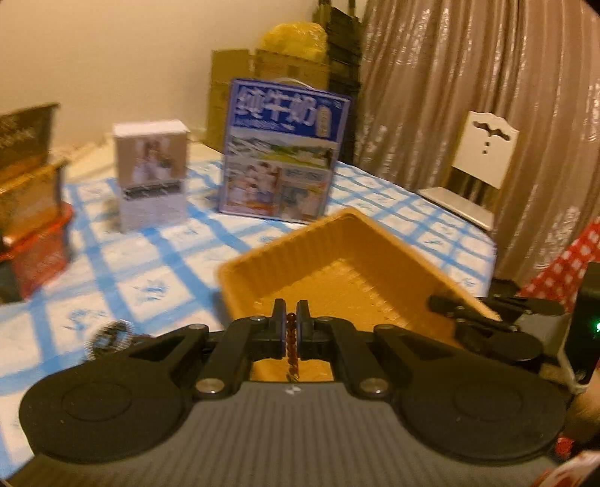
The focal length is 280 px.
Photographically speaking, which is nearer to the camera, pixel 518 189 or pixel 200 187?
pixel 200 187

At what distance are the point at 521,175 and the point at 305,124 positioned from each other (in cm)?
150.2

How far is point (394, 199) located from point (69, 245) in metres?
0.886

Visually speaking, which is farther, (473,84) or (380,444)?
(473,84)

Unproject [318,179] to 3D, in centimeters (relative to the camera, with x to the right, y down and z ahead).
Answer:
(5.3, -11.9, 56.0)

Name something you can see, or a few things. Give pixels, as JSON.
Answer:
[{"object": "reddish bead bracelet", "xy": [292, 337]}]

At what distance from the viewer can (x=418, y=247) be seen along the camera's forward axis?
23.78 inches

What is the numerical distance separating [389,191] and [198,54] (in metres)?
1.078

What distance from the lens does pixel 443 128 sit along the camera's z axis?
1481 mm

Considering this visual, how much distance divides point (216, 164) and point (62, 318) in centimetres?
69.6

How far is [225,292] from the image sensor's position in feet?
0.976

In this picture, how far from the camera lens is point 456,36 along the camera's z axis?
1175 millimetres

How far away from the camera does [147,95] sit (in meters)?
1.019

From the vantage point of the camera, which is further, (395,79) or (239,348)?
(395,79)

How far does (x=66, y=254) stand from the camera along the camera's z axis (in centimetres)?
33.9

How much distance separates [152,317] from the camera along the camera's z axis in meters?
0.316

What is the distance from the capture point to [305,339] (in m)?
0.095

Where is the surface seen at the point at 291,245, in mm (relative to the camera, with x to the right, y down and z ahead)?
(-1, 10, 373)
